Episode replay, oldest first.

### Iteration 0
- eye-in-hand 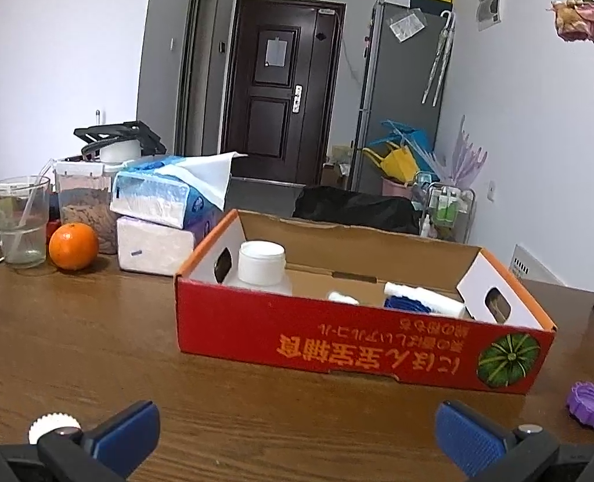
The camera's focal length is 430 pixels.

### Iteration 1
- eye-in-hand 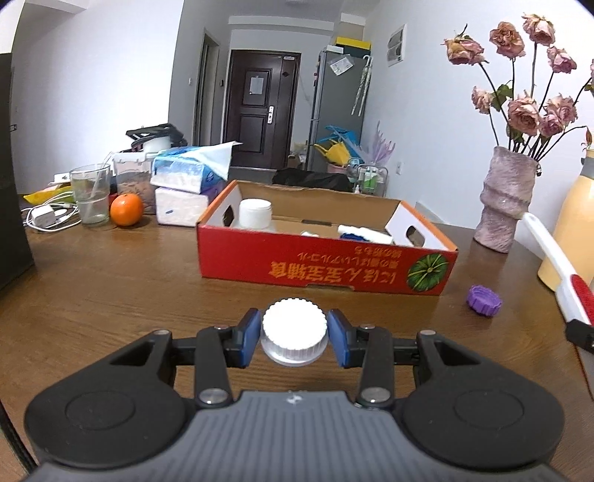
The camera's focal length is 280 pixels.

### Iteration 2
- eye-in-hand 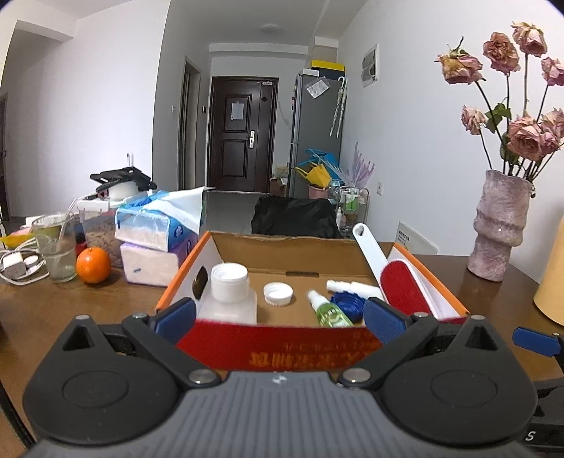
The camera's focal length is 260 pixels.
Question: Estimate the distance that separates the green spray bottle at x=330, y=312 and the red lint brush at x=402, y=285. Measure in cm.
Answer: about 10.1 cm

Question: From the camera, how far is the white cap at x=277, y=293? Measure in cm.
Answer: about 35.7 cm

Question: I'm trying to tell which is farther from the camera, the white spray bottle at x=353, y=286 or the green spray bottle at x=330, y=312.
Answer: the white spray bottle

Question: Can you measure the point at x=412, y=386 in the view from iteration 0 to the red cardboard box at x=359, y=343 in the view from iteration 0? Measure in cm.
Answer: about 6.2 cm

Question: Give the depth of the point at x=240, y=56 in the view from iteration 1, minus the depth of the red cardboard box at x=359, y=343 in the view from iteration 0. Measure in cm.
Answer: 336.7 cm

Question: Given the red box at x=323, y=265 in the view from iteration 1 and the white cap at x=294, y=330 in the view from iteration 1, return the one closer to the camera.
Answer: the white cap

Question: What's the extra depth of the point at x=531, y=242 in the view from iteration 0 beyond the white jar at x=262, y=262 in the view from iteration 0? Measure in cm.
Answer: about 99.2 cm

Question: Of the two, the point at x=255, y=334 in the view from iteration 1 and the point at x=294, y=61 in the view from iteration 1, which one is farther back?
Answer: the point at x=294, y=61 in the view from iteration 1

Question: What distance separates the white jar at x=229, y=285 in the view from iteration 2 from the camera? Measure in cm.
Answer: about 27.6 cm

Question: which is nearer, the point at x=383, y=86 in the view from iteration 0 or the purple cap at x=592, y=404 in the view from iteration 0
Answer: the purple cap at x=592, y=404 in the view from iteration 0

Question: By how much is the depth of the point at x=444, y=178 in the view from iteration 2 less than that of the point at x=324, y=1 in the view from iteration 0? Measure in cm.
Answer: 310.3 cm

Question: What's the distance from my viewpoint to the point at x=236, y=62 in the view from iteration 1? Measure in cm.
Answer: about 374.3 cm

